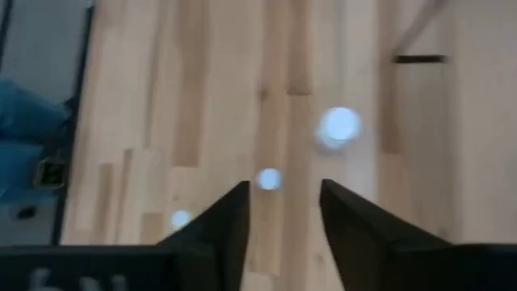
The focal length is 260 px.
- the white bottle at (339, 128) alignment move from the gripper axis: Right 7.8 cm / down 2.9 cm
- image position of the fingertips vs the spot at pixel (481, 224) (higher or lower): Higher
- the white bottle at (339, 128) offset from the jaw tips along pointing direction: 19.6 cm
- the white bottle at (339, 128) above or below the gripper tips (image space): Above
